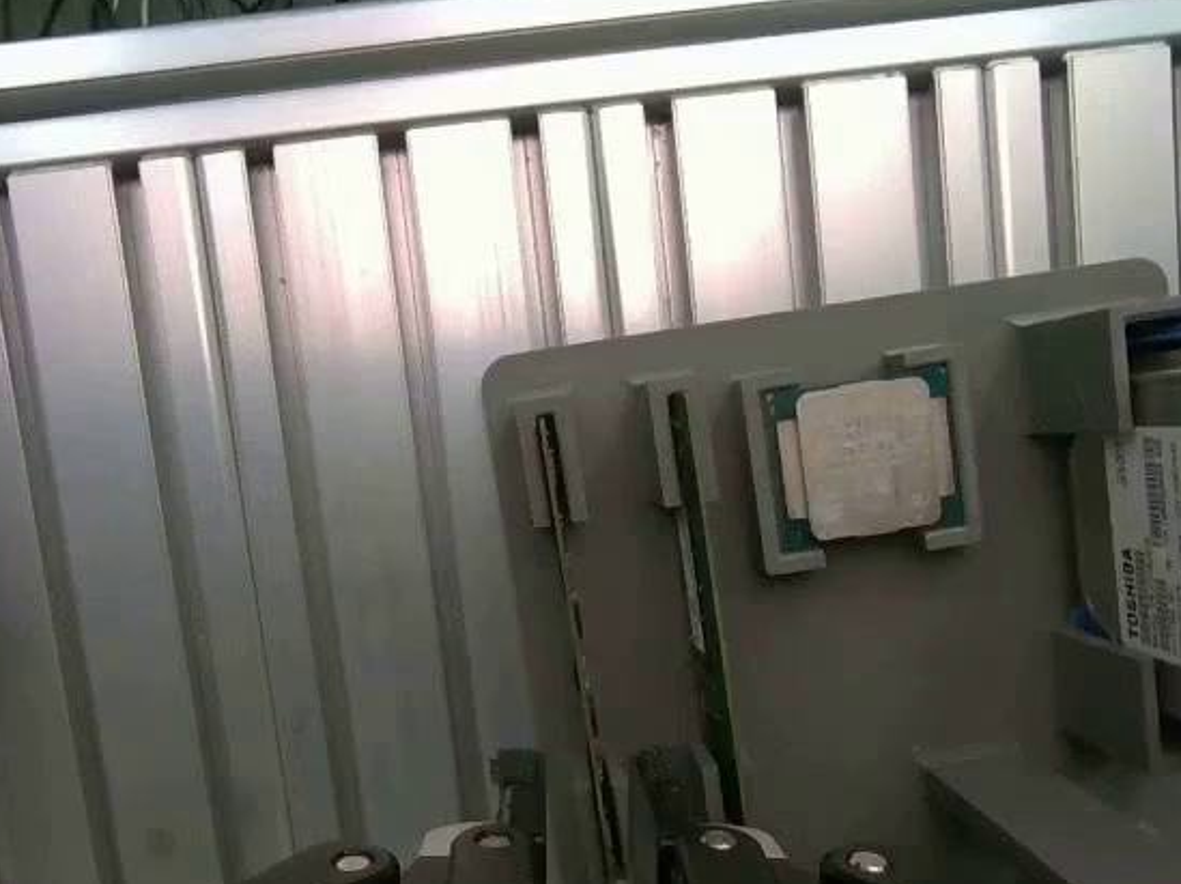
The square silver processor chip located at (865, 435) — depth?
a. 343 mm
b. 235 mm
b. 235 mm
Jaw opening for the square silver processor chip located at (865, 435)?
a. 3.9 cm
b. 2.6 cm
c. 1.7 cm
a. 3.9 cm
